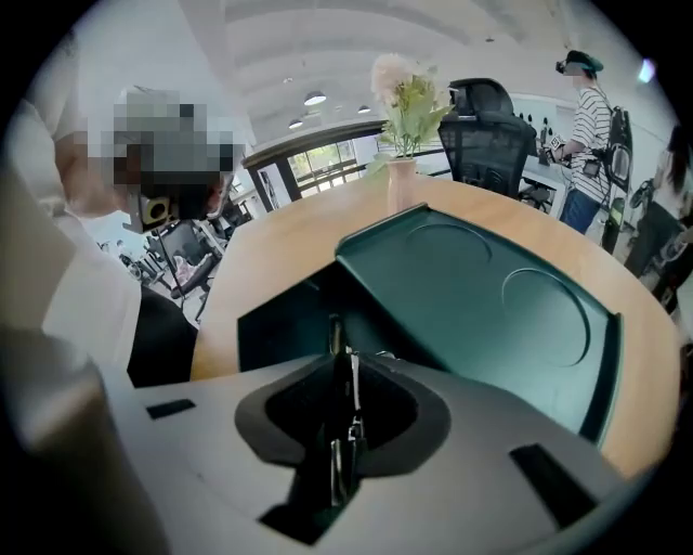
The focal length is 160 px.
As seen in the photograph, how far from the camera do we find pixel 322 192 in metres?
0.692

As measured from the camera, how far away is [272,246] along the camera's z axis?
15.33 inches

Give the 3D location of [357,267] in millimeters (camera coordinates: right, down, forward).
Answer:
(9, -8, 148)

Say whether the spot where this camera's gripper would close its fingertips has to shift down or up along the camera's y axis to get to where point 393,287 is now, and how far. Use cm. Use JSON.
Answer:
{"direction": "up", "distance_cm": 4.4}

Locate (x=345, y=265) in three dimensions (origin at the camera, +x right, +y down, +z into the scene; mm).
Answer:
(-1, -11, 153)

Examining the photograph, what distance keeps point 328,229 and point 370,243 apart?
0.245m

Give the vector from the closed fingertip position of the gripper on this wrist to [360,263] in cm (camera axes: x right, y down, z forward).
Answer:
(1.8, -6.4, 4.3)

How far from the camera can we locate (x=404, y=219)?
182 mm

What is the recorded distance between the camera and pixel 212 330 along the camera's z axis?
218 mm

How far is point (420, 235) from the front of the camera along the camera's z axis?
0.527 ft

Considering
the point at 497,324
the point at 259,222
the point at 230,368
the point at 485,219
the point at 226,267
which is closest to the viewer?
the point at 497,324

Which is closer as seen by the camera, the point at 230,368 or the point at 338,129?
the point at 230,368

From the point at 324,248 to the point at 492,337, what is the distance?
0.976 feet

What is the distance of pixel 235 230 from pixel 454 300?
0.756m

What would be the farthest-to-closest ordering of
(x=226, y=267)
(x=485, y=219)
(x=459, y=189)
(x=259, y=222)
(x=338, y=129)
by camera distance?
(x=338, y=129), (x=259, y=222), (x=459, y=189), (x=226, y=267), (x=485, y=219)

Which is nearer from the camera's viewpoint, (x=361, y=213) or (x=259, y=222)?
(x=361, y=213)

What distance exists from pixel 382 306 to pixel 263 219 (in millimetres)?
650

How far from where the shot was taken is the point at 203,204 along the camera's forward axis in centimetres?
12.7

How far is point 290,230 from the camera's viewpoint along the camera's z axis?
43.8 centimetres

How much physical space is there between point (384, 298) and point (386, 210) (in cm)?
34.4

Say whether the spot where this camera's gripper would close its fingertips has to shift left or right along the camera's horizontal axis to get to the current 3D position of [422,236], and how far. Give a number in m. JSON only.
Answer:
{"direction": "right", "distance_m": 0.085}

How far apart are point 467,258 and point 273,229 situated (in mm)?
509

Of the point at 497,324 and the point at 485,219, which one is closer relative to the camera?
the point at 497,324

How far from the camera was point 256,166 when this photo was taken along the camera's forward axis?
62.2 cm

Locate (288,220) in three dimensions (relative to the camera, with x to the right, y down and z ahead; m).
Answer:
(-0.192, -0.182, 0.503)

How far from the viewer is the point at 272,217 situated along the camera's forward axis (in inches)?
23.13

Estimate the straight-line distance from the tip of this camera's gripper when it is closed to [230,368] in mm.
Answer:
167
